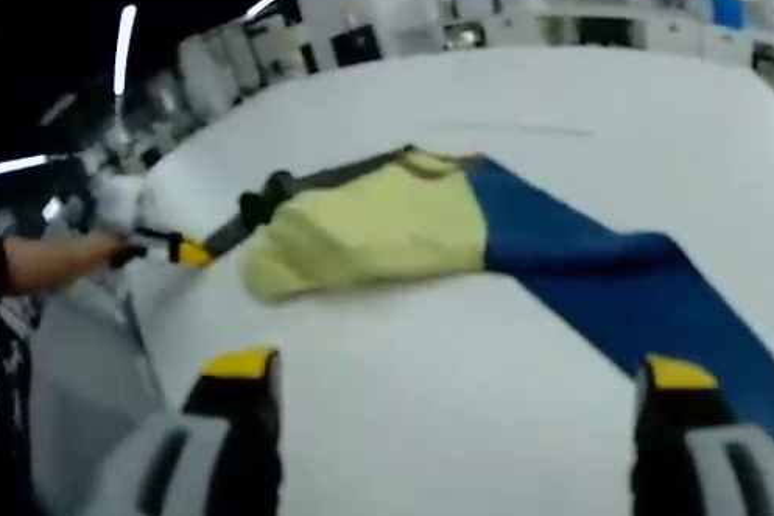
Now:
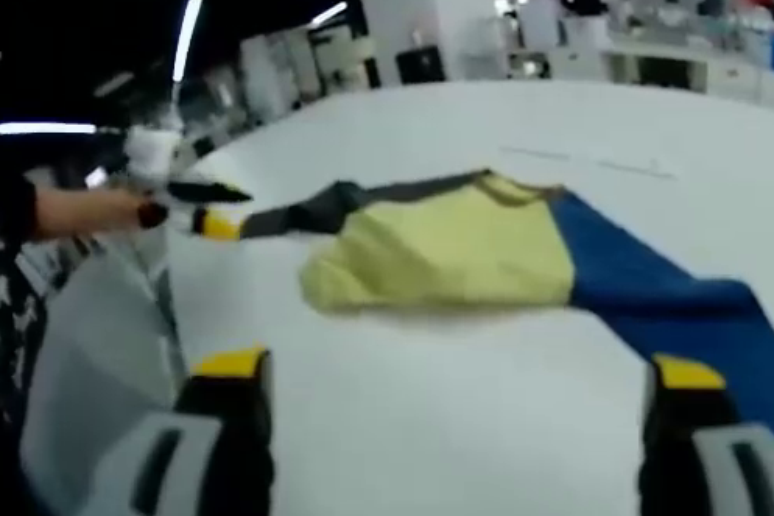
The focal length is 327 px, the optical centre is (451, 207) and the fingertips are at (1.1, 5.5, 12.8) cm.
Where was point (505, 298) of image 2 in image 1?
[425, 269]
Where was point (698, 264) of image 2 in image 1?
[619, 219]
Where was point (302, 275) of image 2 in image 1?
[244, 270]
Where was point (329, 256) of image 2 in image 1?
[261, 250]
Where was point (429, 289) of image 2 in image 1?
[353, 269]
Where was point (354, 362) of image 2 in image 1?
[296, 346]
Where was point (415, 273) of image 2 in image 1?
[339, 255]
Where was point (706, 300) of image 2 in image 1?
[627, 254]
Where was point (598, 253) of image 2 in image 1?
[512, 216]
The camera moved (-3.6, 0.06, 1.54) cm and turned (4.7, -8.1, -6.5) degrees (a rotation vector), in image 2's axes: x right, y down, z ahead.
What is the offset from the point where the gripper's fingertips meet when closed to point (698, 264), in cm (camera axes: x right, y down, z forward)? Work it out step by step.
Match in image 1: (619, 219)
Lens distortion: too large to triangulate
Depth by eye ≈ 24.6 cm
Right of the camera ≈ 23.7 cm
Down from the camera ≈ 5.5 cm
Offset = (right, down, depth) - fingertips = (23.7, 5.5, 24.6) - (1.1, 5.5, 12.8) = (22.6, 0.0, 11.8) cm
Between the fingers? no
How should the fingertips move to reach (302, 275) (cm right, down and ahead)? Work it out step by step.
Match in image 1: (244, 270)
Lens distortion: too large to triangulate
Depth by eye ≈ 31.0 cm
Right of the camera ≈ -15.5 cm
Down from the camera ≈ 7.1 cm
Offset = (right, down, depth) - fingertips = (-15.5, 7.1, 31.0) - (1.1, 5.5, 12.8) = (-16.6, 1.6, 18.2) cm
Between the fingers? no
